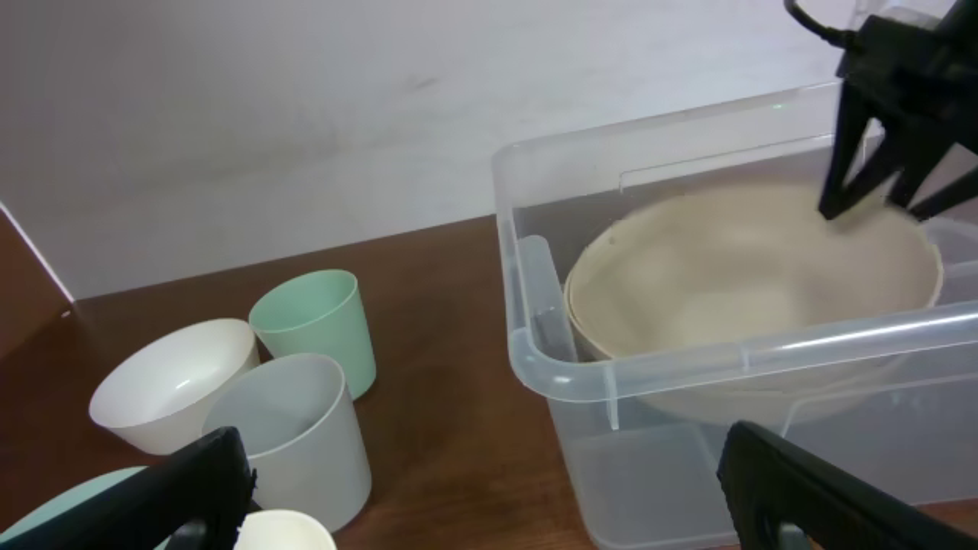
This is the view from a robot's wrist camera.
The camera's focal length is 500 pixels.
In a horizontally flipped, selfie-style version of this photo, is the green cup on the right or left?
[A] right
[B] left
Answer: A
Of two statements, 'the green cup is left of the centre' and 'the green cup is right of the centre', which is true, the first or the second?
[A] the first
[B] the second
Answer: A
